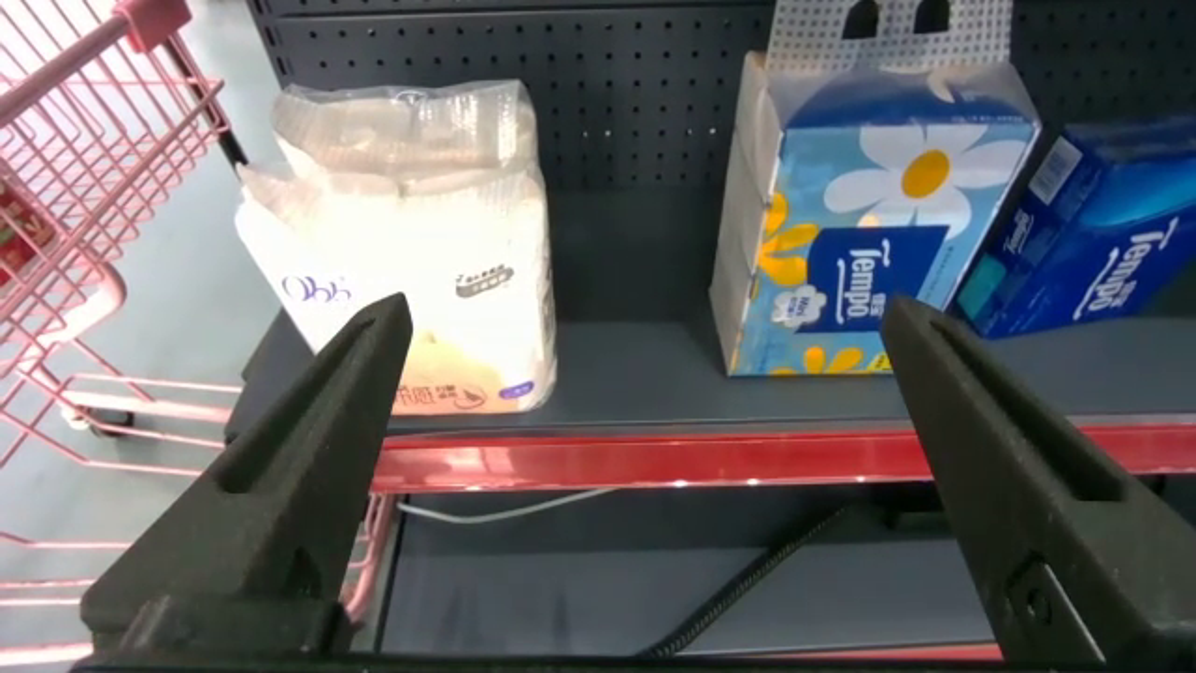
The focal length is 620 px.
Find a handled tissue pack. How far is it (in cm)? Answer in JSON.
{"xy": [400, 208], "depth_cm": 33.5}
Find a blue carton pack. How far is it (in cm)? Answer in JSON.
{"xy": [1094, 243], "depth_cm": 40.8}
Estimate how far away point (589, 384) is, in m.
0.444
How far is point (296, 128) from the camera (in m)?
0.387
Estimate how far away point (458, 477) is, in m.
0.422
